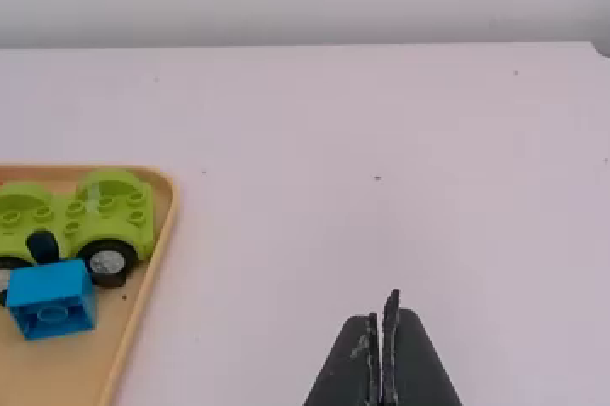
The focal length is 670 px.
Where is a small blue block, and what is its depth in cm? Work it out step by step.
Pixel: (50, 298)
Endpoints: (45, 265), (56, 336)
Span in pixels = sqrt((56 - 45)^2 + (336 - 265)^2) = 72 px
True span ≈ 3.5 cm
Depth = focal length * true span / span in pixels = 670 * 3.5 / 72 = 32.6 cm
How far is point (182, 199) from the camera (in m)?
0.392
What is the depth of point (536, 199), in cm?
39.4
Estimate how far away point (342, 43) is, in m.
0.595
